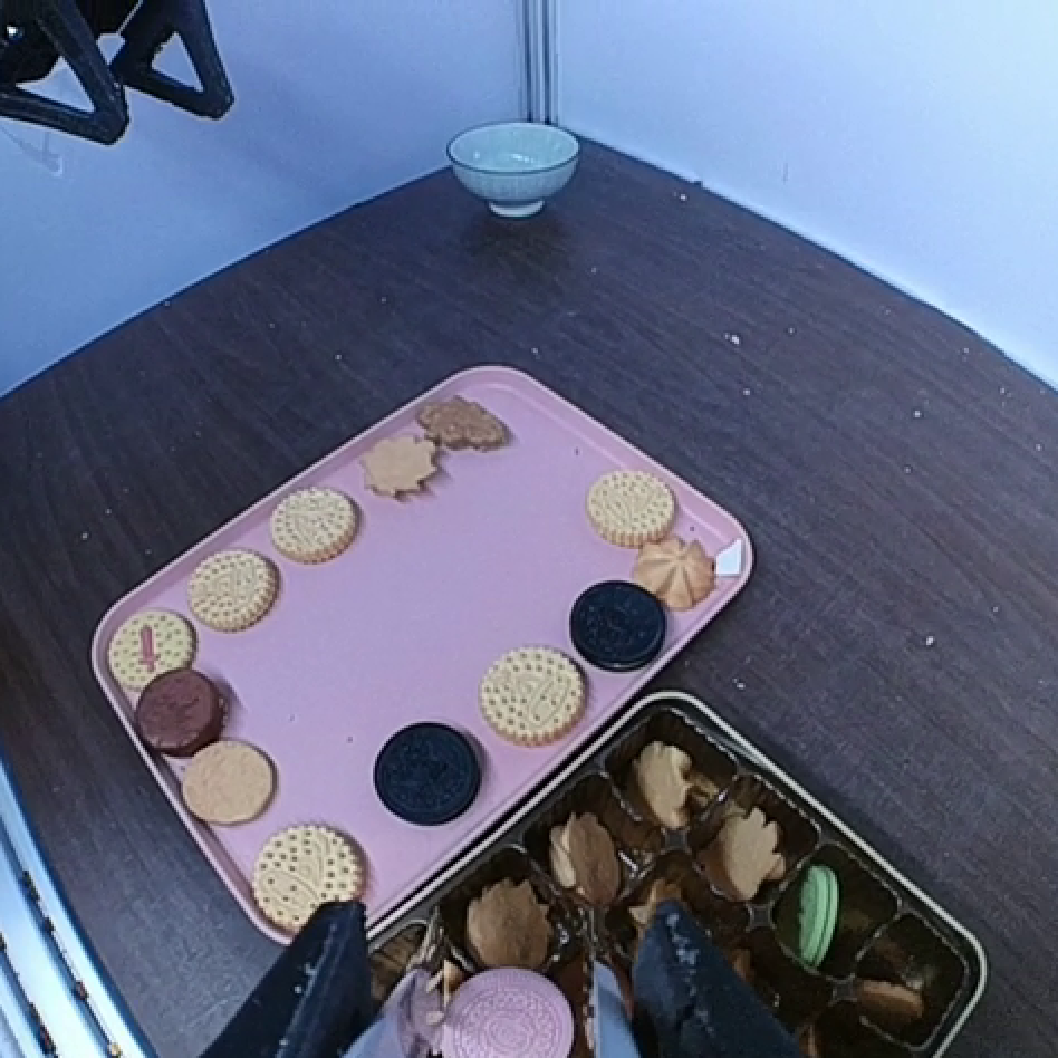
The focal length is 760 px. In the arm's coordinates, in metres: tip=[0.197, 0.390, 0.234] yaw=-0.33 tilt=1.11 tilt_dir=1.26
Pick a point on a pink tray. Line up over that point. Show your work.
Pink tray: pixel (380, 637)
Going straight down, the gripper lands at: (528, 1019)
Gap right in the image ≈ -0.067 m
Gap up in the image ≈ 0.181 m
Image right, in the arm's axes = (cos(yaw), sin(yaw)) = (cos(-0.33), sin(-0.33)) = (0.946, -0.324)
Image up, in the arm's axes = (-sin(yaw), cos(yaw)) = (0.324, 0.946)
Move = gap right × image right + gap up × image up = -0.067 × (0.946, -0.324) + 0.181 × (0.324, 0.946) = (-0.005, 0.193) m
Goal = tip + move = (0.197, 0.390) + (-0.005, 0.193) = (0.192, 0.583) m
Length of the move = √((-0.005)² + 0.193²) = 0.193 m
Lined up before moving (within 0.02 m)? 0.193 ≥ 0.02, so no
